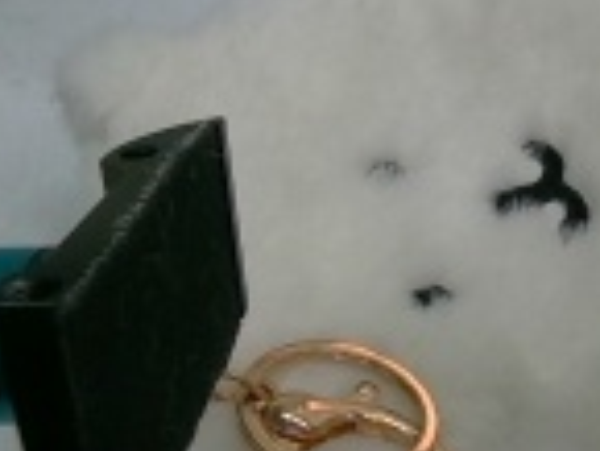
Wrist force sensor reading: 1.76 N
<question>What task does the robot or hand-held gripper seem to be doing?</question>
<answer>Reaching for a fluffy keychain</answer>
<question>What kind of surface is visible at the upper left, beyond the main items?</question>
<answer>It is a plain, pale, bluish-white surface.</answer>
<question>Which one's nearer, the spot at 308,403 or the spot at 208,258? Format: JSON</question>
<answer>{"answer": "spot at 208,258"}</answer>
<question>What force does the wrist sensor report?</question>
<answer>The wrist sensor reports a force of 1.76 N.</answer>
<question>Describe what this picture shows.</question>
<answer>A black gripper part is close to a fluffy white item with black markings, next to a gold-coloured ring and clasp.</answer>
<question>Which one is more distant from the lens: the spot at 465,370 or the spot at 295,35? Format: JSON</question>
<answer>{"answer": "spot at 295,35"}</answer>
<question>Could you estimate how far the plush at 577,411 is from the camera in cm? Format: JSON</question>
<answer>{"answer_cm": 14.3}</answer>
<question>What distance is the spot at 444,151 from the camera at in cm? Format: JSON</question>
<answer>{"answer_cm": 17.6}</answer>
